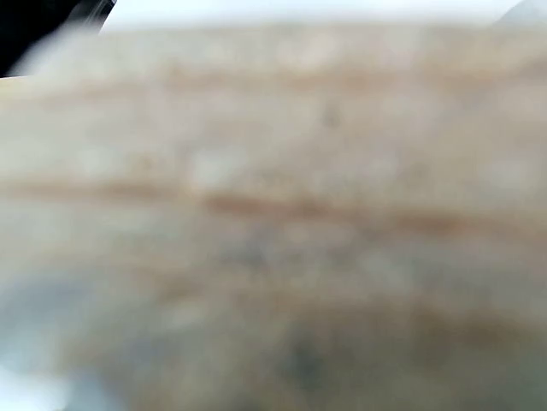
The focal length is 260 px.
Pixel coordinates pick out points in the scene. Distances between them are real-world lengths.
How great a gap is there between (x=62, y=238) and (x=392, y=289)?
0.105 meters

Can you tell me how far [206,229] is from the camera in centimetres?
8.3

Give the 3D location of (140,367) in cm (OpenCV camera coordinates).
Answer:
(-3.0, 3.1, 5.6)

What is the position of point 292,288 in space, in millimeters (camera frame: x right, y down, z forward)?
(3, 17, 69)

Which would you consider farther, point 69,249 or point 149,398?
point 69,249

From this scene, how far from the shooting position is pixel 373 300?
66 mm

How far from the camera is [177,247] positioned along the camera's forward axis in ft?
0.259

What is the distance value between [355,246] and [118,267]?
70mm

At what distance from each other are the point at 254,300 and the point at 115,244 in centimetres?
5.0

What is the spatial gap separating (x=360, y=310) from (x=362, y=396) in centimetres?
1.8

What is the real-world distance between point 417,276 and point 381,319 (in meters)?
0.017

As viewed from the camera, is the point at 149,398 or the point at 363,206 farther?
the point at 363,206

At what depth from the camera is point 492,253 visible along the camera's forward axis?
2.97 inches

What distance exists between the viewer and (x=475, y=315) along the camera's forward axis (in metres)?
0.064

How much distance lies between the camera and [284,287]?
69 mm

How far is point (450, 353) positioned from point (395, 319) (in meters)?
0.013

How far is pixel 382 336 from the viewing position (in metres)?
0.060

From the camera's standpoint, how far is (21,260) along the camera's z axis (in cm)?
8.1

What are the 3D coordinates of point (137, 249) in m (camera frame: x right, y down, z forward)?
(-0.045, 0.008, 0.080)

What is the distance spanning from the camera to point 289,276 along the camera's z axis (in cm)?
7.1
